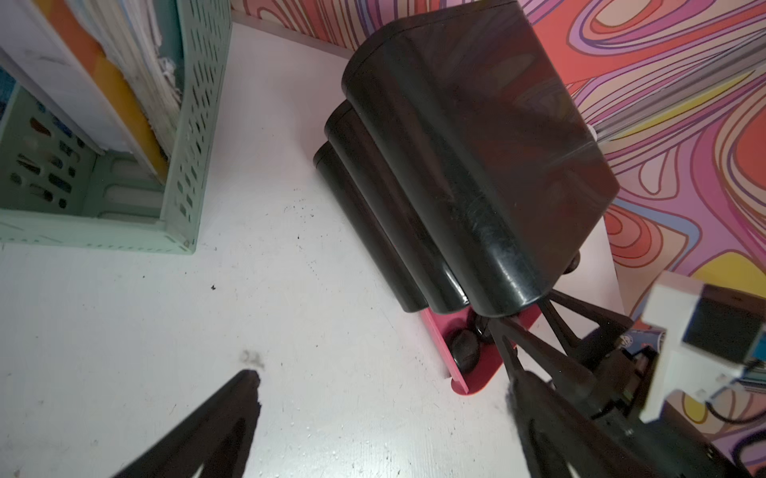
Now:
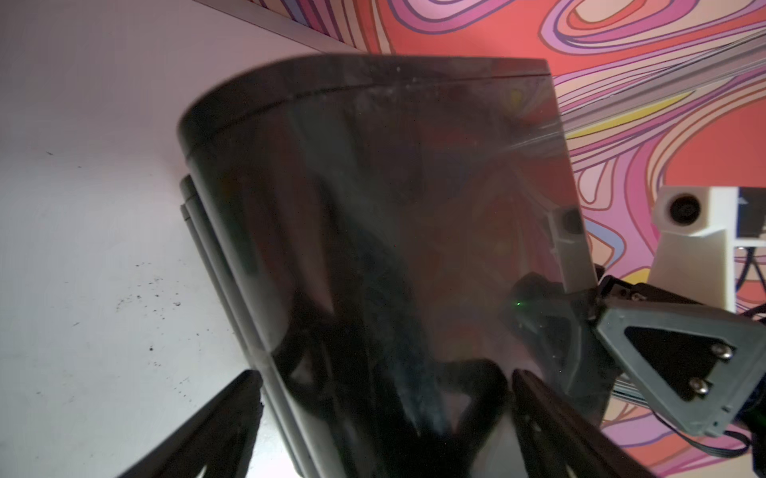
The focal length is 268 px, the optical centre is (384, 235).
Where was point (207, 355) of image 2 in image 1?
[325, 250]
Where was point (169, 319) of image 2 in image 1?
[307, 223]
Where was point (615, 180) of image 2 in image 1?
[679, 167]
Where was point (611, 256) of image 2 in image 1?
[685, 245]
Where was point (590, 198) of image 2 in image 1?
[654, 189]
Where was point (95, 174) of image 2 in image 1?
[278, 140]
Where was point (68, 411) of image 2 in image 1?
[260, 259]
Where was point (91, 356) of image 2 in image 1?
[272, 233]
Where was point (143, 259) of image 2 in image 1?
[297, 187]
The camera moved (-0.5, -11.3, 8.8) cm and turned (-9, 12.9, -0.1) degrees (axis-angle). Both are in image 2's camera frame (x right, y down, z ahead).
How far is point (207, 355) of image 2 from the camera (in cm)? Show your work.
Match in image 1: (325, 250)
Lens distortion: small
With the camera's turn undone = (325, 250) rotated by (9, -12.9, 0.1) degrees = (257, 207)
Shift in y = 207 − 355 = -148 px
Pixels from centre = 207 − 235 = -28 px
Depth = (focal length × move down − pixels from centre × move ahead) ÷ shift = (268 × (-11.3) − (-28) × 8.8) ÷ (-148) = (-3028.4 − (-246.4)) ÷ (-148) = -2782 ÷ (-148) = 18.8 cm
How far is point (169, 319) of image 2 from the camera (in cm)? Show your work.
Match in image 1: (307, 223)
Lens distortion: small
With the camera's turn undone = (307, 223) rotated by (9, -12.9, 0.1) degrees = (233, 176)
Shift in y = 176 − 319 = -143 px
Pixels from centre = 176 − 235 = -59 px
Depth = (focal length × move down − pixels from centre × move ahead) ÷ shift = (268 × (-11.3) − (-59) × 8.8) ÷ (-143) = (-3028.4 − (-519.2)) ÷ (-143) = -2509.2 ÷ (-143) = 17.5 cm
